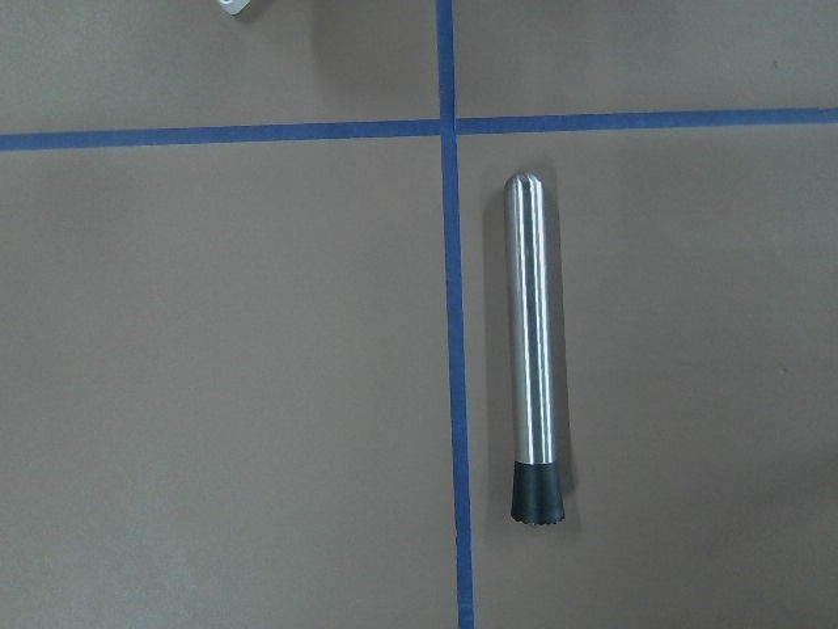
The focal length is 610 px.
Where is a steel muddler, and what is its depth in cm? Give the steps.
Position in the image: (532, 354)
Edge pixels: (531, 173), (537, 524)
Size in pixels = sqrt((537 - 531)^2 + (524 - 173)^2) = 351 px
True size: about 20.8 cm
Distance from the camera = focal length * true size / size in pixels = 610 * 20.8 / 351 = 36.1 cm
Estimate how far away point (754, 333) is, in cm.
38.3
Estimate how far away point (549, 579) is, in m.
0.39
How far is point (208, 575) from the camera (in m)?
0.38
